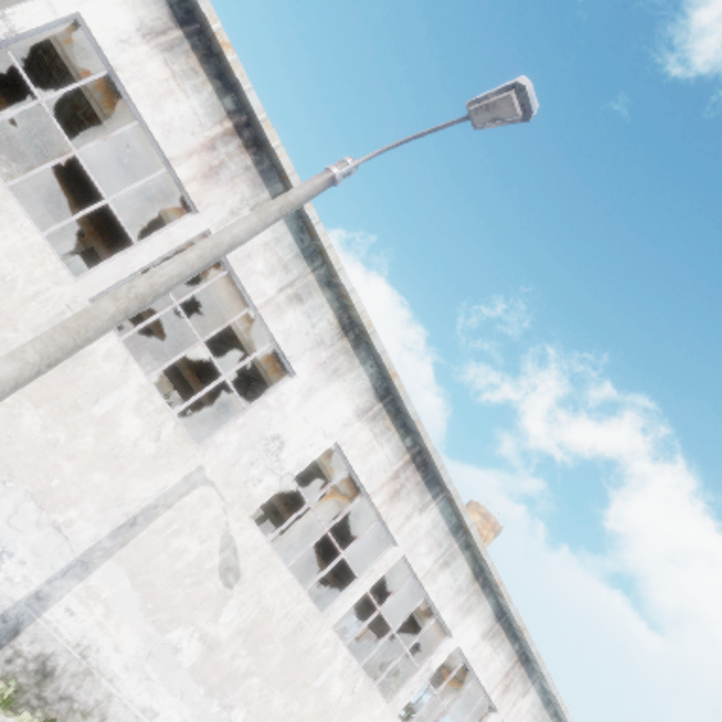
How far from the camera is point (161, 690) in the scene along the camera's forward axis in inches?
516

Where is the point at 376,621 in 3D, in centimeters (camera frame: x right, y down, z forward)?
(78, 1332, 3109)

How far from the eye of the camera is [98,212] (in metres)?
27.7

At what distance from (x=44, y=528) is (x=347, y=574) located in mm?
25599

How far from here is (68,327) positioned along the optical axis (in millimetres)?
6926

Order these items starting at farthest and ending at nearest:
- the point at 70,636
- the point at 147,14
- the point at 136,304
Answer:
the point at 70,636 → the point at 147,14 → the point at 136,304

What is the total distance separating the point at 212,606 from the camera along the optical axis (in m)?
13.4

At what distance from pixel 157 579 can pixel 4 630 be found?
2.68m

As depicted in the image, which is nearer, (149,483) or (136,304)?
(136,304)

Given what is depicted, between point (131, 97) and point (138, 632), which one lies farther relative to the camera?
point (138, 632)

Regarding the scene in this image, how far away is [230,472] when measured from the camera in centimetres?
1318

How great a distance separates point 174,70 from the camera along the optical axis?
11310 millimetres

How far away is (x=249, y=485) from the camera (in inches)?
530

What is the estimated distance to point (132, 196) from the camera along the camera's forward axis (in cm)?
2301

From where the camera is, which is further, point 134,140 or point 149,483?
point 134,140

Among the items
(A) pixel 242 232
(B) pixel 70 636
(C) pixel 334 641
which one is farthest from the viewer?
(C) pixel 334 641

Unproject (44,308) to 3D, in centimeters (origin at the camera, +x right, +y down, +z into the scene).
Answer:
(-553, -93, 1079)

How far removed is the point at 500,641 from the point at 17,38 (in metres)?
19.6

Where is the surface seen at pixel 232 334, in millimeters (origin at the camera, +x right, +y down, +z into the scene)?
(-5123, -1075, 24404)

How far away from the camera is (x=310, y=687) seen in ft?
50.0

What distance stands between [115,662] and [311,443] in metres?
5.87

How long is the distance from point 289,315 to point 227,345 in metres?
13.5

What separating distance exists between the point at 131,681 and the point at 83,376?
6.47 meters
